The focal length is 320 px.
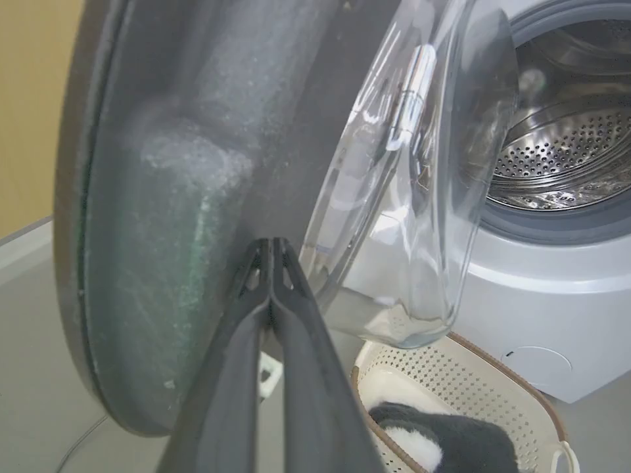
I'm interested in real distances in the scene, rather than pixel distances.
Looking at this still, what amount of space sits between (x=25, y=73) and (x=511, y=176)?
81.7 cm

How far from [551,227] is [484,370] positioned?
0.844ft

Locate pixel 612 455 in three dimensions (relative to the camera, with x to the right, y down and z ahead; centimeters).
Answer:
(56.1, 41.4, 63.1)

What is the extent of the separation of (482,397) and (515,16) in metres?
0.579

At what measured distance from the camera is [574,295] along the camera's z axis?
1.770 feet

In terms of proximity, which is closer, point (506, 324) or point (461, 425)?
point (461, 425)

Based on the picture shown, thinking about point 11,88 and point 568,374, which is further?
point 568,374

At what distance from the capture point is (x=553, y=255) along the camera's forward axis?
1.754 feet

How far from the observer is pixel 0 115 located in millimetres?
467

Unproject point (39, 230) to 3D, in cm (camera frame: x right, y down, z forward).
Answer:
(-60.2, -1.2, 62.3)

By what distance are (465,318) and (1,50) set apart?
930 mm

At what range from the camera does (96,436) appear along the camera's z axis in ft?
1.537

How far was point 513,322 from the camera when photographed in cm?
61.3

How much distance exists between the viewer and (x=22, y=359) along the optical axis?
0.518 m

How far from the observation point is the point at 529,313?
1.932 ft

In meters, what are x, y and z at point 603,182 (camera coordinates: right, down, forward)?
(0.411, -0.078, 0.487)

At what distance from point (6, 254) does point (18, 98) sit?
32.8 cm

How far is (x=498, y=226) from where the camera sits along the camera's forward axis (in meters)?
0.543

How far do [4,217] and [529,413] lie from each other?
98.8 centimetres

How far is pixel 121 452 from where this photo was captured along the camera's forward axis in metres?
0.463
